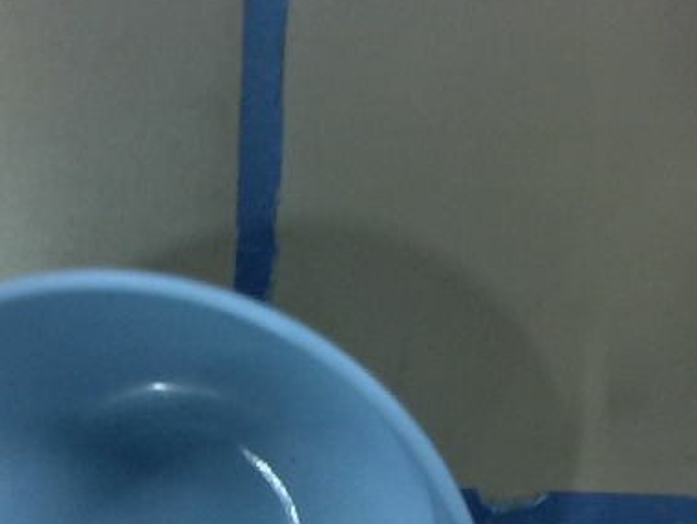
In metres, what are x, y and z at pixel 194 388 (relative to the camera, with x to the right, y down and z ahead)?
(-0.035, 0.029, 0.197)

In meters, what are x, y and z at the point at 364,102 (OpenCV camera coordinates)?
(0.004, -0.036, 0.195)

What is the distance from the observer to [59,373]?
0.195m

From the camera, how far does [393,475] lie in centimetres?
19.3

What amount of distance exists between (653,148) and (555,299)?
41 millimetres

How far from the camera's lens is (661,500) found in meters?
0.198

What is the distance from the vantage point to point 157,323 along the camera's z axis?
18.9 centimetres

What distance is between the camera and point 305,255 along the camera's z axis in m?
0.199

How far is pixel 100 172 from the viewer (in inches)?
7.79

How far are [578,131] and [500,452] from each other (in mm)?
77

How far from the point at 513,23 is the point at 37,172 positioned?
0.368 ft

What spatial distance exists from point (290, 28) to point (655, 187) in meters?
0.091

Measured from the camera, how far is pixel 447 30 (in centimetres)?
19.3

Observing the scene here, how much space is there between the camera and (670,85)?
19.2 centimetres

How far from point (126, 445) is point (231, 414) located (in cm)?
2.5

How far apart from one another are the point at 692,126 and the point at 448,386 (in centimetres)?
8.2

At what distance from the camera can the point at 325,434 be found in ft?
0.637

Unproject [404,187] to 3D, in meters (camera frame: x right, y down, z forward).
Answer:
(0.013, -0.017, 0.197)
